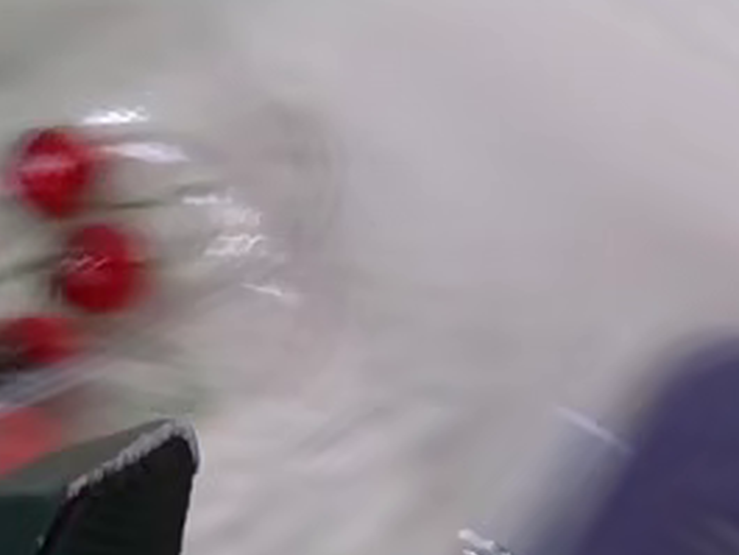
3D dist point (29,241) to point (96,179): 3 centimeters
